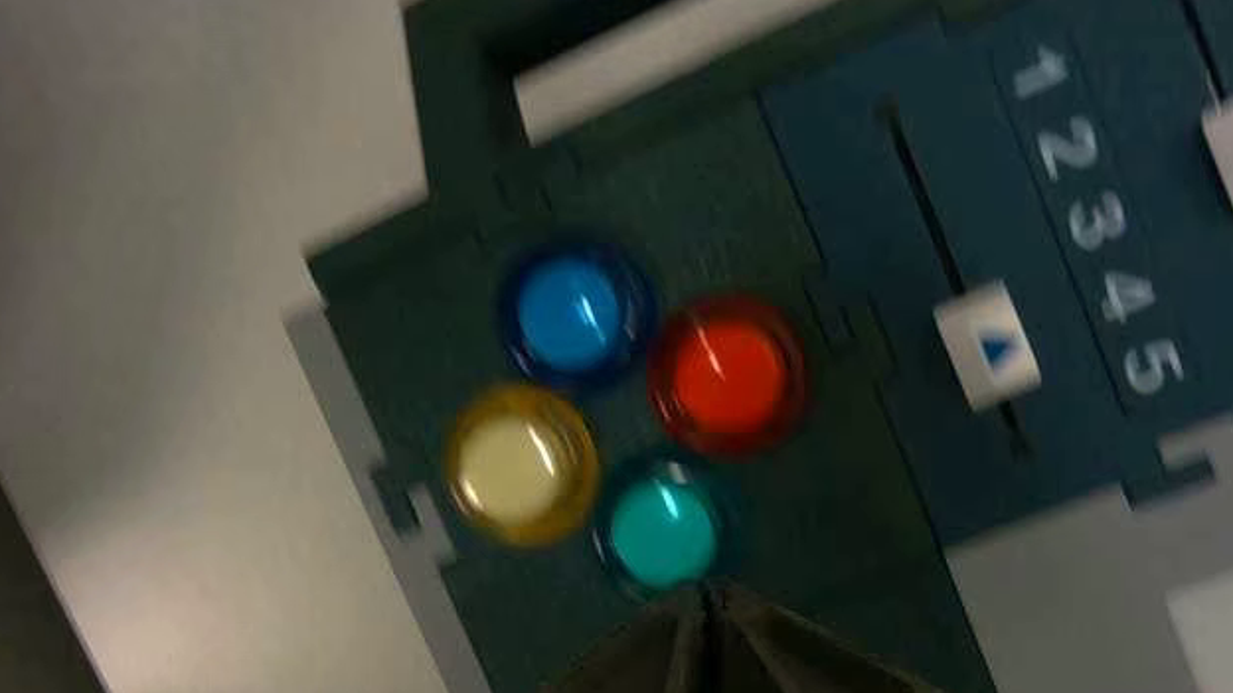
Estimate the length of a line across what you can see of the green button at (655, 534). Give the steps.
Actual size ≈ 2.1 cm
Endpoints: (609, 534), (716, 534)
Size in pixels = 716 - 609 = 107 px
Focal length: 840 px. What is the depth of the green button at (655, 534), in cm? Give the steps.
Distance = focal length × actual size / size in pixels = 840 × 2.1 / 107 = 16.5 cm
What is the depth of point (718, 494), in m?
0.173
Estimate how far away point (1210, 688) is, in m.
0.168
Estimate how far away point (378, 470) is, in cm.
18.2
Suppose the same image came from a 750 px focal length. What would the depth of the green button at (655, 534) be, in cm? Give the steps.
Distance = focal length × actual size / size in pixels = 750 × 2.1 / 107 = 14.7 cm
